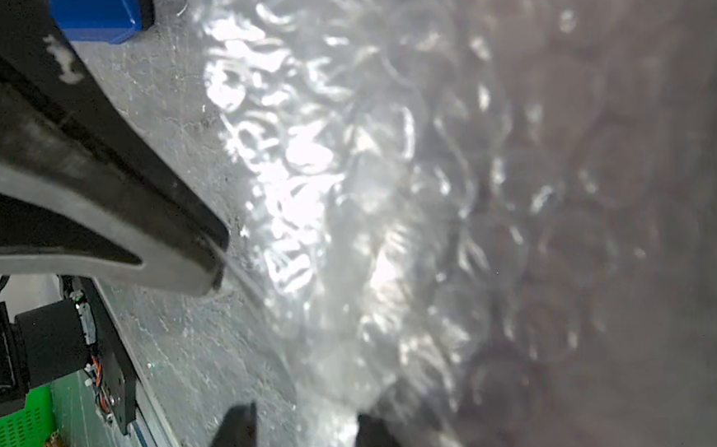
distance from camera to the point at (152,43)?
0.298 m
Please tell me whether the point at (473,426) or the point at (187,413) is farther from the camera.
The point at (187,413)
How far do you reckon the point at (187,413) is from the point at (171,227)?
0.299 m
